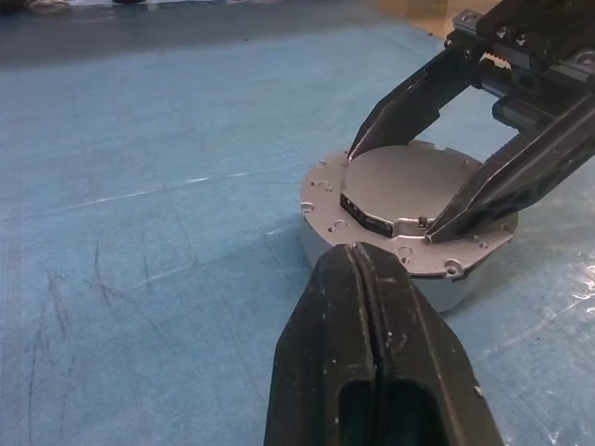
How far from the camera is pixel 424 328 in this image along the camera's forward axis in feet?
0.21

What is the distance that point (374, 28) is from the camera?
20.54 inches

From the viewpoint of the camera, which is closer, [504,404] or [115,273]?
[504,404]

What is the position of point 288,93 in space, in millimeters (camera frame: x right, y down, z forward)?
(-7, -117, 360)

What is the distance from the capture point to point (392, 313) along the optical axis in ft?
0.22

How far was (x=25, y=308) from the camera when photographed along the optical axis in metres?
0.18

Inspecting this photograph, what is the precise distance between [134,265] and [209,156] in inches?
4.12

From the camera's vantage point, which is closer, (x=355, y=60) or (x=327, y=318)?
(x=327, y=318)

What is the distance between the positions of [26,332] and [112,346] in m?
0.04

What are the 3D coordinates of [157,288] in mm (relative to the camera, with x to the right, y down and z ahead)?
(-66, 31, 191)

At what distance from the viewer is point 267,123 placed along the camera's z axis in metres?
0.32

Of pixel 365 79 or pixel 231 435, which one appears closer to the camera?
pixel 231 435

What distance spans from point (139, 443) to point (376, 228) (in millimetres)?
118

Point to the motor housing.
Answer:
(320, 246)

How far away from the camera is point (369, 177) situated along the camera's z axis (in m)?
0.18

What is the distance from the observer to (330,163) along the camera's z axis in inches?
8.08

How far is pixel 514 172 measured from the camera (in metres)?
0.14

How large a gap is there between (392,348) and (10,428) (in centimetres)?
15.0
